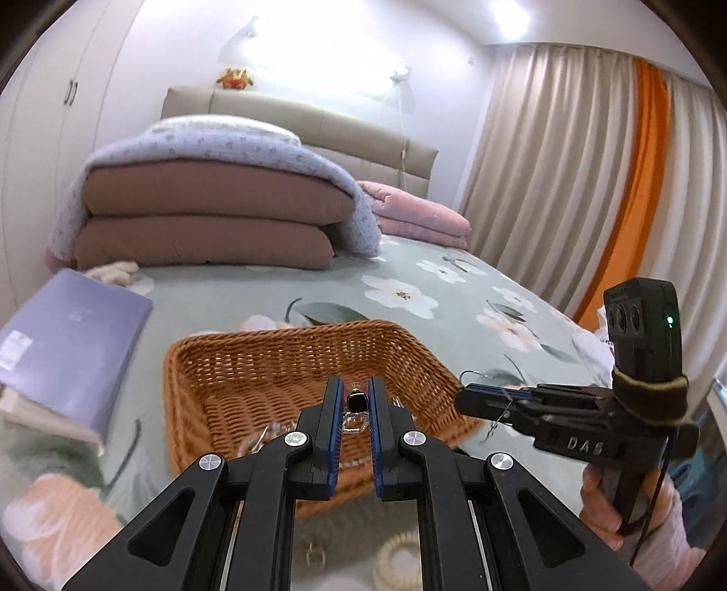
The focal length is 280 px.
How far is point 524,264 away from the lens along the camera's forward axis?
5.590 ft

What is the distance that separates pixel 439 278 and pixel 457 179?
1707 millimetres

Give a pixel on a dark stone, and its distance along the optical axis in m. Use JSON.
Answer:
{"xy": [356, 401], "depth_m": 0.121}

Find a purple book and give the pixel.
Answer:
[73, 337]

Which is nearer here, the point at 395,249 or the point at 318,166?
the point at 318,166

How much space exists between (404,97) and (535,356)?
6.509ft

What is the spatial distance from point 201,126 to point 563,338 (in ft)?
4.93

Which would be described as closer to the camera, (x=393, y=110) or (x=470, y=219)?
(x=393, y=110)

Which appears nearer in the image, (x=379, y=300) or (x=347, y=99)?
(x=379, y=300)

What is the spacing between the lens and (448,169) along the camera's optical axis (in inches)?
81.57

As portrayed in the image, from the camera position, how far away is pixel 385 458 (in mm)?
77

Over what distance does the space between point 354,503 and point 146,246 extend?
1.793 feet

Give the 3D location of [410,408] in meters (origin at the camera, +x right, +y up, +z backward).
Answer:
(0.063, -0.116, -0.320)

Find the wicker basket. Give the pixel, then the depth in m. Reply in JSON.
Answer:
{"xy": [273, 350], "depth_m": 0.290}

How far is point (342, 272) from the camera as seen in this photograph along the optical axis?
0.69 metres

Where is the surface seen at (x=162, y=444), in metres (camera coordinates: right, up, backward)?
(-0.181, -0.123, -0.191)

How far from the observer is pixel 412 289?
71.7 cm

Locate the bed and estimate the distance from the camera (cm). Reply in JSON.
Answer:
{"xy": [455, 282], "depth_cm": 90.5}

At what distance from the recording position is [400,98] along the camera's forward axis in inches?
63.36

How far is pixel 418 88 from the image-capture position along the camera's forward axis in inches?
62.82

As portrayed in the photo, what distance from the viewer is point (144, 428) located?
0.639 feet
